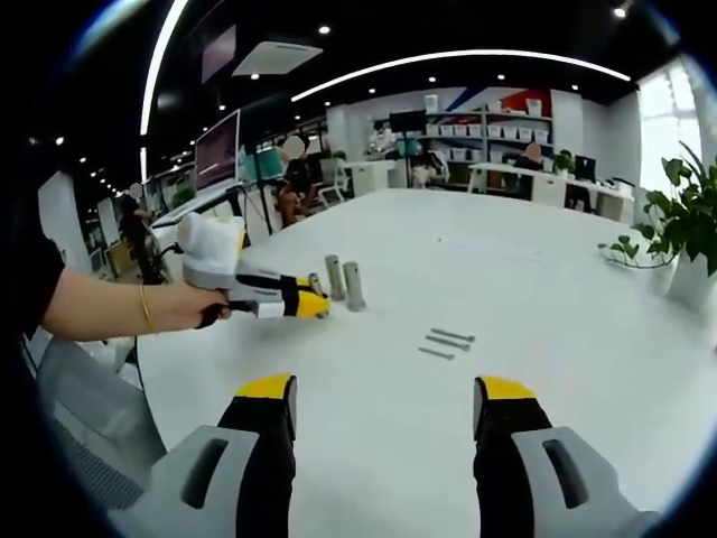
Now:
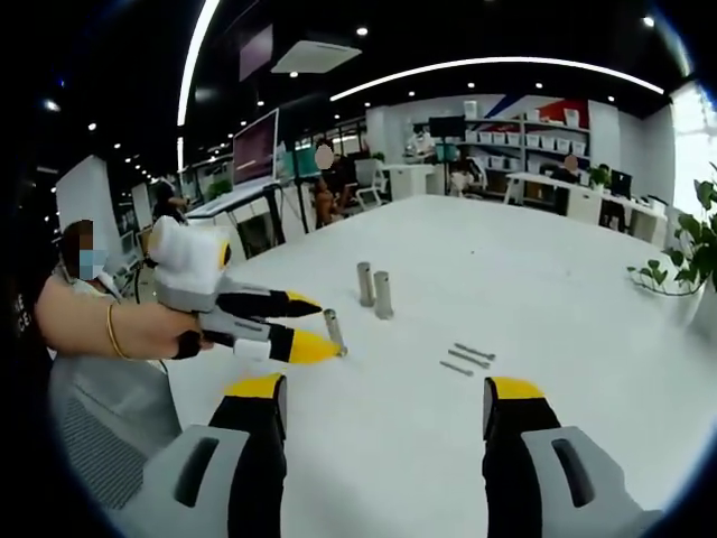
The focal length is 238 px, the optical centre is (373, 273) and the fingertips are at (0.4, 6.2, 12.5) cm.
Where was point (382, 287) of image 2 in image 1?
[352, 278]
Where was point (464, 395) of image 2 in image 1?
[446, 379]
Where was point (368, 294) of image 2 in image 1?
[337, 287]
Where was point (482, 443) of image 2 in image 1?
[472, 443]
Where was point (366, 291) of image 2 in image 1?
[336, 285]
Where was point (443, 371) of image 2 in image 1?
[422, 357]
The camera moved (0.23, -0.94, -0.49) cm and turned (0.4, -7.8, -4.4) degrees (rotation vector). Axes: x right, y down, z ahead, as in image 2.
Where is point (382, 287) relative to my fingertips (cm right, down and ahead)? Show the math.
In image 1: (352, 278)
Lens distortion: small
Without the rotation = (352, 278) rotated by (-0.4, 7.8, 4.4) degrees = (384, 279)
Parallax in y = 279 - 287 = -8 px, too small to triangulate
Estimated depth ≈ 30.3 cm
Right of the camera = (x - centre x) × depth / focal length = (382 - 373) × 30.3 / 238 = 1.1 cm
Down from the camera = (y - centre y) × depth / focal length = (287 - 273) × 30.3 / 238 = 1.8 cm
From the fingertips = (right, down, depth) - fingertips = (1.1, 1.8, 30.3) - (0.4, 6.2, 12.5) = (0.7, -4.4, 17.8) cm
Would the fingertips close on that exact spot? no
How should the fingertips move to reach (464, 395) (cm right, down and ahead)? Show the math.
In image 1: (446, 379)
Lens distortion: too large to triangulate
Estimated depth ≈ 20.1 cm
Right of the camera ≈ 9.0 cm
Down from the camera ≈ 12.0 cm
From the fingertips = (right, down, depth) - fingertips = (9.0, 12.0, 20.1) - (0.4, 6.2, 12.5) = (8.6, 5.8, 7.6) cm
Would the fingertips close on that exact spot? no
